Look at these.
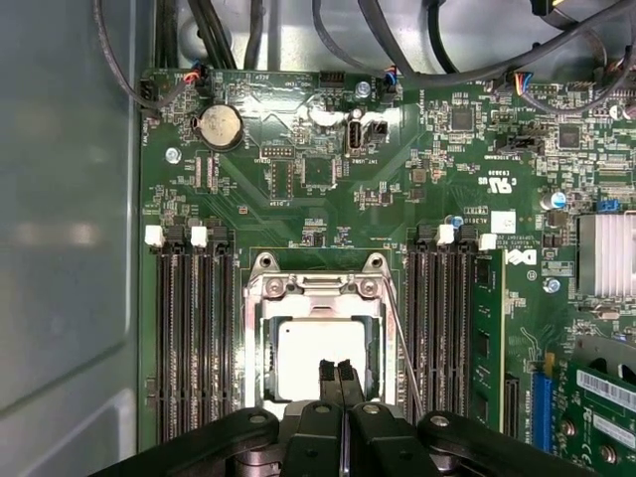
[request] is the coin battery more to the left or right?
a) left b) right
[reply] a
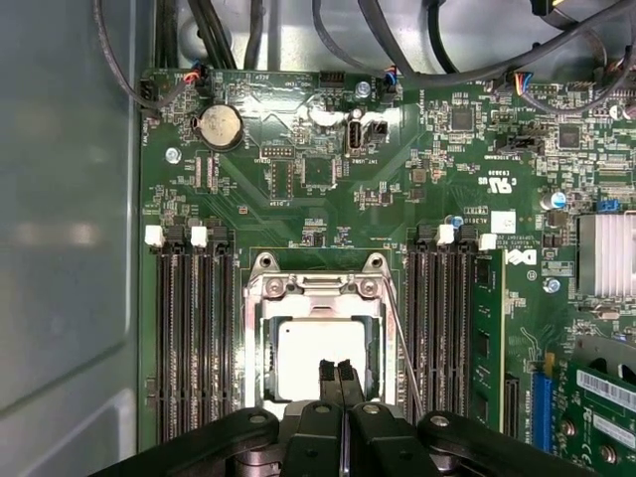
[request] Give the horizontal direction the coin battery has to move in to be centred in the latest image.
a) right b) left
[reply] a
